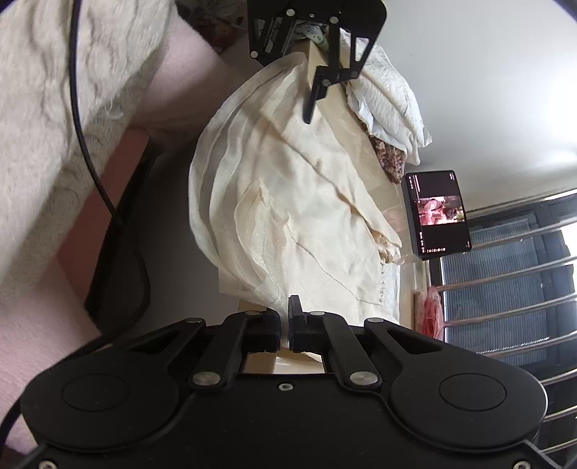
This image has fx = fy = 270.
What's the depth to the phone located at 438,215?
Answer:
roughly 776 millimeters
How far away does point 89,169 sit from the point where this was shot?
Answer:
roughly 202 millimeters
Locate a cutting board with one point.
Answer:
I can't see the cutting board here.
